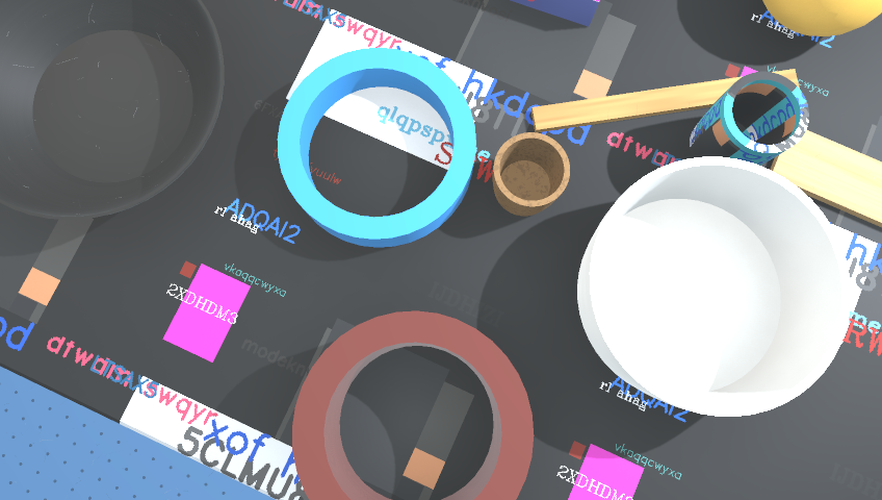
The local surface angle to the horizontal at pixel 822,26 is 90°.
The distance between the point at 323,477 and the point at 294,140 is 15.9 cm.
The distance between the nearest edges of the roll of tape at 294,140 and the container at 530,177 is 1.0 cm.
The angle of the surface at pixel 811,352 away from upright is 3°.
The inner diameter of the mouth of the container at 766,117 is 3.1 cm.
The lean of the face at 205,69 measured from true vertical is 42°.
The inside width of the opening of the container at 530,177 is 3.1 cm.
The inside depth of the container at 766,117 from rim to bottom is 4.7 cm.
